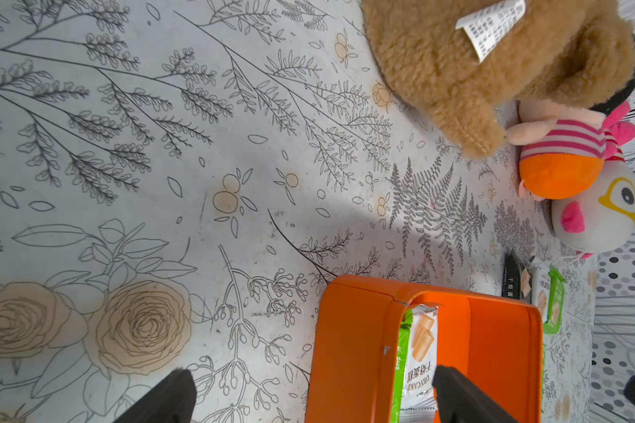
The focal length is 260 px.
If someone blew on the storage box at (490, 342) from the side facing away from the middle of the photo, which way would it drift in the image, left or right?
Left
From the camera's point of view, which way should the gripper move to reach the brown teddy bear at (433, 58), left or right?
Right
